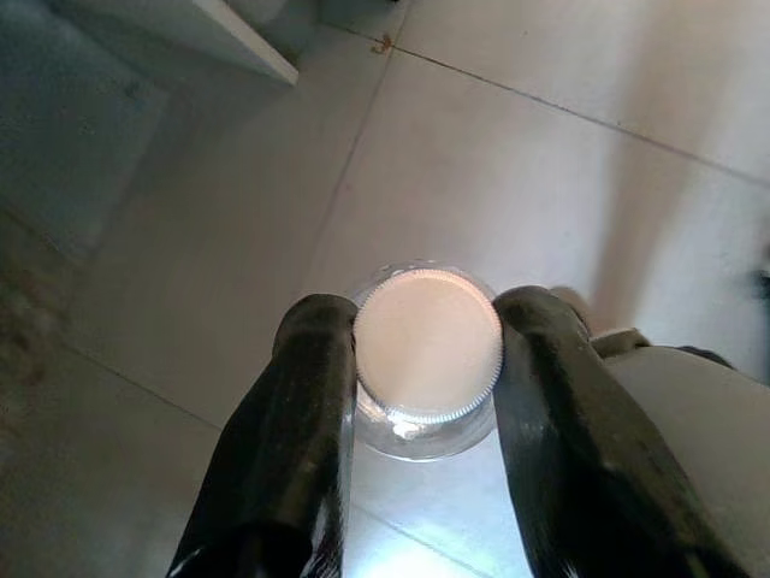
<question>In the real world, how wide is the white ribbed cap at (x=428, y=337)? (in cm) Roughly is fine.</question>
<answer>3 centimetres</answer>
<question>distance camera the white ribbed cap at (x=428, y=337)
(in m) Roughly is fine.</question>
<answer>0.09 metres</answer>
